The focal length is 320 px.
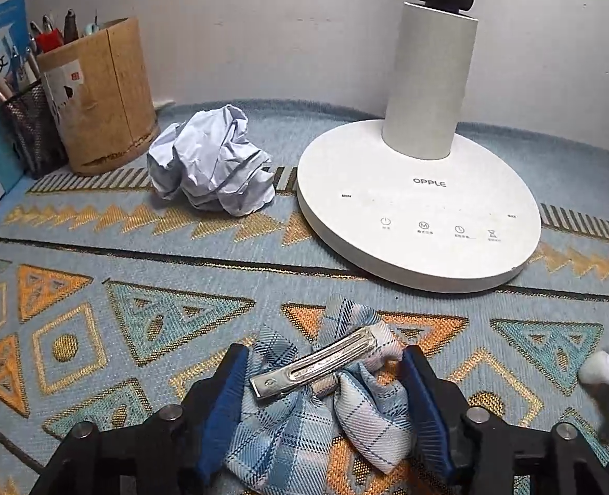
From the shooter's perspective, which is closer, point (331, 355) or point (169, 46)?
point (331, 355)

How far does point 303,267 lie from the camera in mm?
157

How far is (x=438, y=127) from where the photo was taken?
0.18 meters

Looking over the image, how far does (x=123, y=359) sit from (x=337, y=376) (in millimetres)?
96

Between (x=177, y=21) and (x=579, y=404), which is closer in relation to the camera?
(x=579, y=404)

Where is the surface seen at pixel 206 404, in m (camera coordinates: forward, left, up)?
(0.080, 0.029, -0.044)

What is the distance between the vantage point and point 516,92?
20.9cm

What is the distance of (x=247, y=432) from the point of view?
0.10m

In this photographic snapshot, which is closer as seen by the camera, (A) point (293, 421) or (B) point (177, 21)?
(A) point (293, 421)

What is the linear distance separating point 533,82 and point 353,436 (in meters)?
0.29

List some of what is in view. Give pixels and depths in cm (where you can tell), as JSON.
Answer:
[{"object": "mesh pen cup", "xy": [30, 125]}, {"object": "crumpled paper ball", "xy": [212, 161], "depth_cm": 15.6}, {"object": "blue plaid bow hair clip", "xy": [322, 390], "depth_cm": 10.5}, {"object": "cardboard pen holder", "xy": [98, 94], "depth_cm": 18.4}]

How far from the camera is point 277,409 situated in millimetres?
100

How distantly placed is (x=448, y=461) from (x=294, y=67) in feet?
0.90

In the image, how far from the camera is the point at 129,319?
0.14 metres

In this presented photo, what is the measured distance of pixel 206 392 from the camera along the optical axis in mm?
85

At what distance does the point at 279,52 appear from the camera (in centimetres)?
23.1

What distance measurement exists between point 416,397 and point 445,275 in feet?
0.20

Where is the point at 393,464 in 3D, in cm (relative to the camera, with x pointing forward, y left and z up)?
(8.9, -3.0, -7.5)
